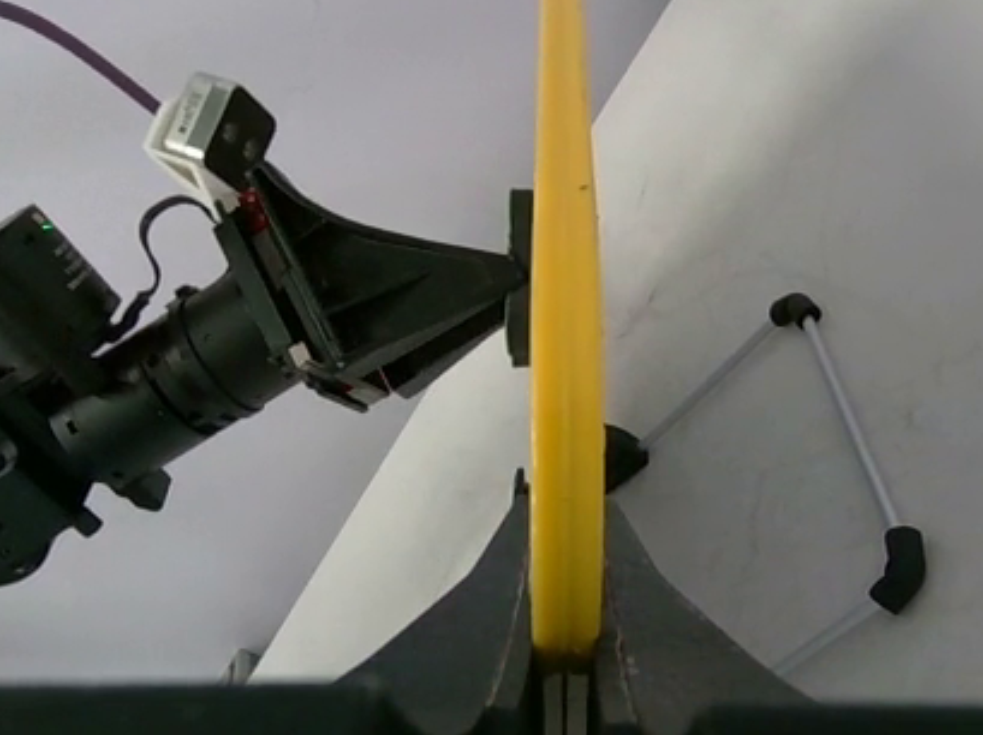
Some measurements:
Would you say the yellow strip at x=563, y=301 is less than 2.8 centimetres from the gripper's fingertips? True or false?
false
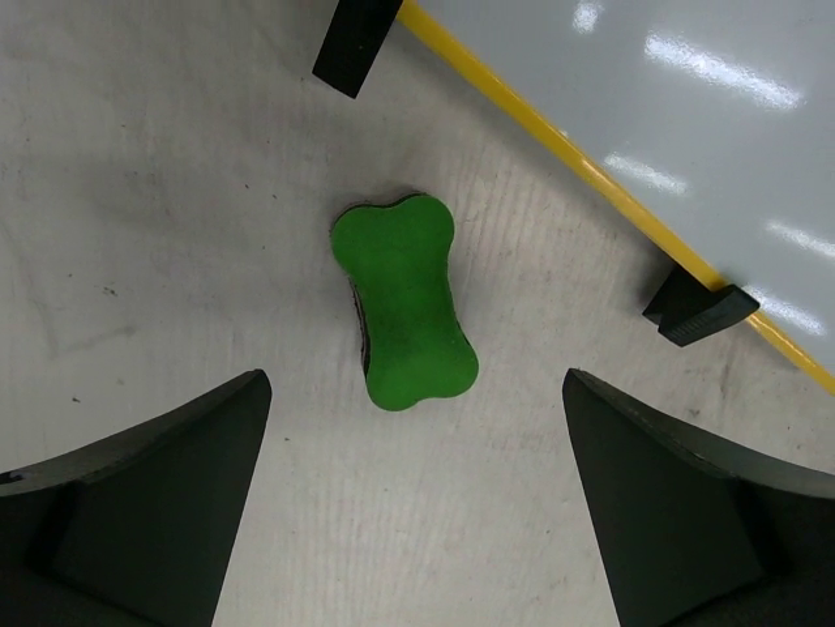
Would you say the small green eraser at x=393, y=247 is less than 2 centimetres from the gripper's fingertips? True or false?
false
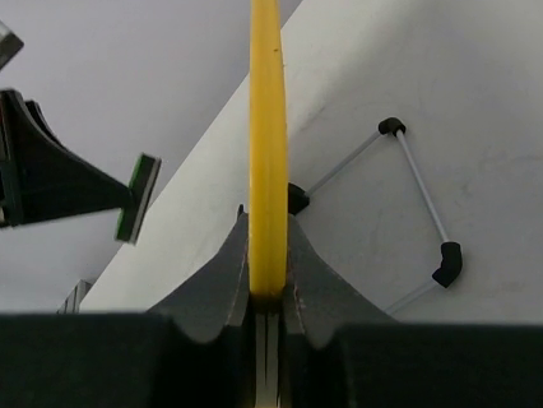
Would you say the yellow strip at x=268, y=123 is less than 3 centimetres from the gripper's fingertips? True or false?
false
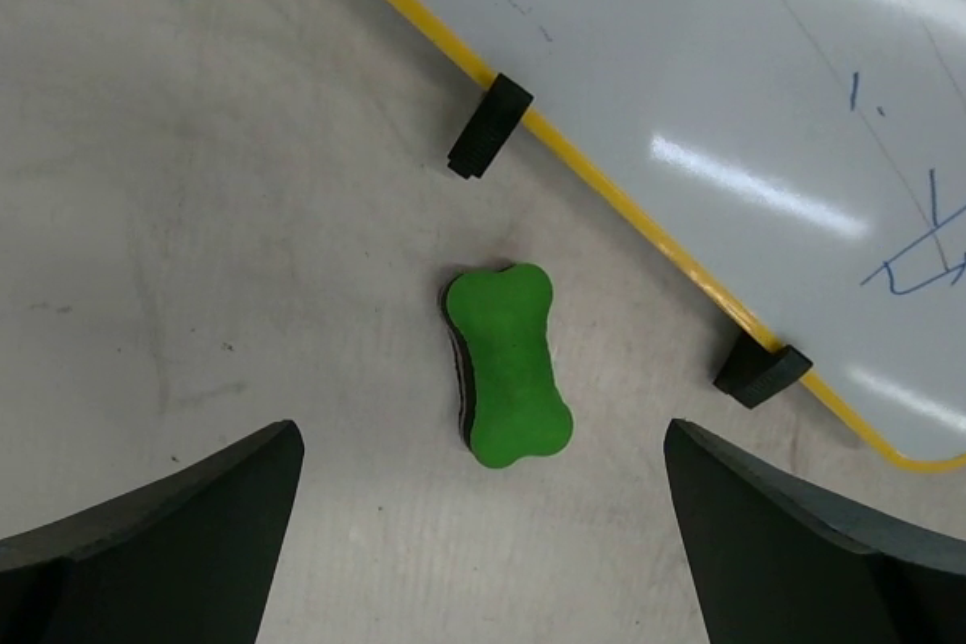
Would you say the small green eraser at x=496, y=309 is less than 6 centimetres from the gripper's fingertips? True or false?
false
